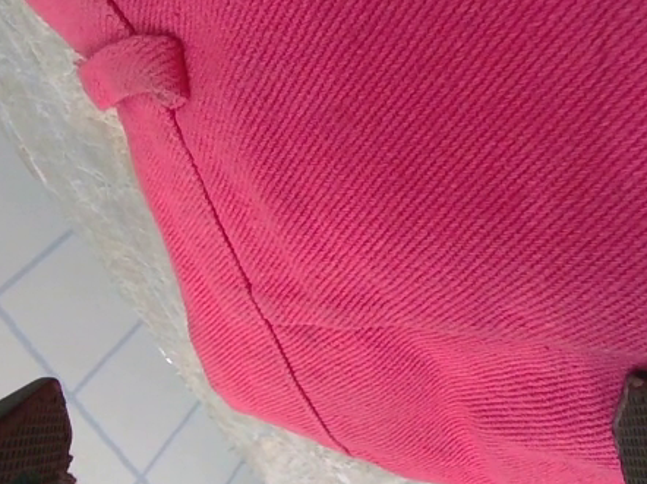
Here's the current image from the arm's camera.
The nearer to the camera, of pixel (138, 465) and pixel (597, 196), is pixel (597, 196).
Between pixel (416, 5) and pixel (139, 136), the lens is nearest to pixel (416, 5).
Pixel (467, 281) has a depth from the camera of 0.095 m.
